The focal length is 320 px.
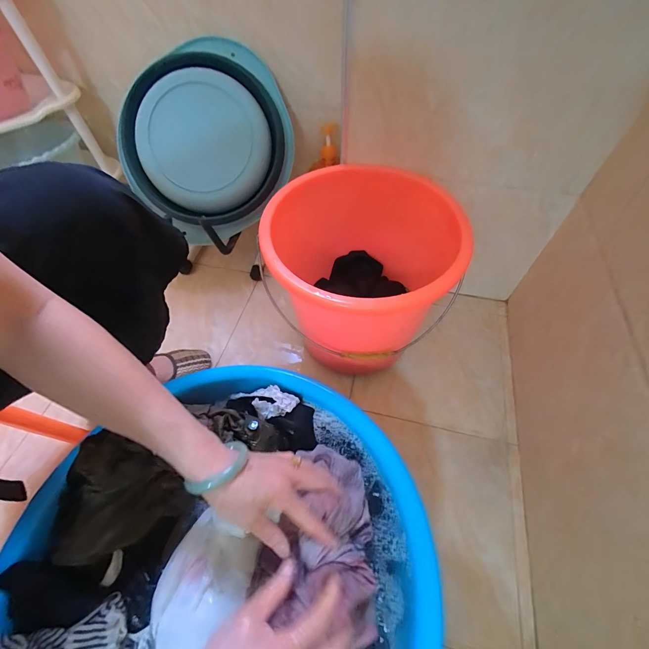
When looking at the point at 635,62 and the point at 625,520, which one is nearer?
the point at 625,520

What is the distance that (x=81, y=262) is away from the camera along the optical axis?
371mm

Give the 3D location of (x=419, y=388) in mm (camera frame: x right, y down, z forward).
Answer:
(195, 130, 648)

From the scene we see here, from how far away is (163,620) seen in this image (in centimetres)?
34.0

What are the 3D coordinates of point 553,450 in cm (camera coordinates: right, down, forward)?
(36.7, 20.2, 50.7)

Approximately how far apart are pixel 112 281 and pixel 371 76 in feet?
1.498

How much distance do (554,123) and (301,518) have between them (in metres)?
0.625

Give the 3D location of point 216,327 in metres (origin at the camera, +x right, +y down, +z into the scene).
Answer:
(-0.253, 0.008, 0.744)

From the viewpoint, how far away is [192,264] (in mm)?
844

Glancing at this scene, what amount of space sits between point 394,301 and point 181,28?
767mm

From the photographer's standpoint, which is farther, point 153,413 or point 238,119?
point 238,119

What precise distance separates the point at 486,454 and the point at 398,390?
0.617ft

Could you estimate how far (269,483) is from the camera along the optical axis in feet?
1.110

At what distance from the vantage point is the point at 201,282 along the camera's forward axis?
81.6cm

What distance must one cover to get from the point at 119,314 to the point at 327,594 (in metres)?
0.404

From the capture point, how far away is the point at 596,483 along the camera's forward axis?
0.402 m

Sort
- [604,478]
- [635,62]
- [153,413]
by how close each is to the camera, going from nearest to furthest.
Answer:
[153,413] → [604,478] → [635,62]

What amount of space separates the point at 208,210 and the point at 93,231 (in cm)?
39.4

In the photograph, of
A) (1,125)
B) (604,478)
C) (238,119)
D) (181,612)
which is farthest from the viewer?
(1,125)

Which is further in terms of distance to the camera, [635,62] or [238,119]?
[238,119]

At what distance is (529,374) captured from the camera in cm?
65.1

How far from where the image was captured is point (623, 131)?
1.494 ft

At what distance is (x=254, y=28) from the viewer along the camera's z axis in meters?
0.682
